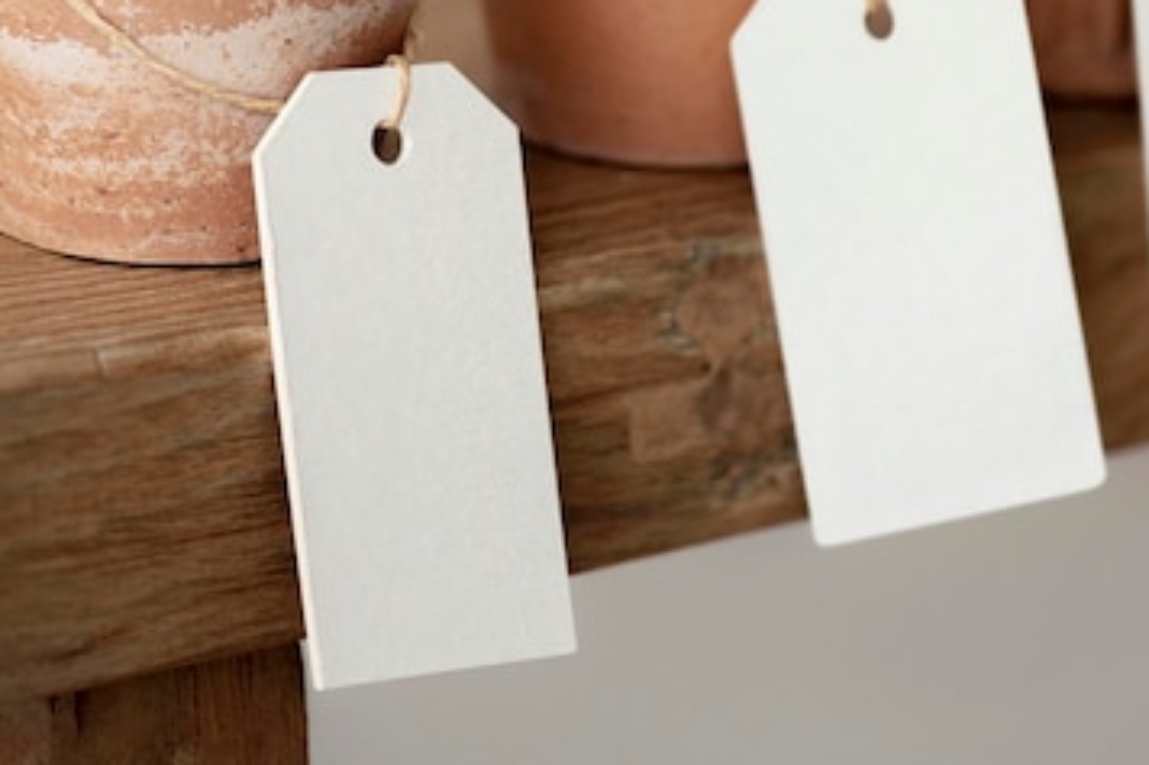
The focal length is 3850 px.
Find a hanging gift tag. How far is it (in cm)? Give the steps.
Pixel: (411, 376)
Edges: (379, 72), (443, 666)
Size in pixels = sqrt((443 - 379)^2 + (666 - 72)^2) = 597 px
Actual size ≈ 8.5 cm
Distance = focal length * actual size / size in pixels = 3850 * 8.5 / 597 = 54.8 cm
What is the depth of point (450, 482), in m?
0.548
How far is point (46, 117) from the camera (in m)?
0.561
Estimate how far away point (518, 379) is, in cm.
55.5
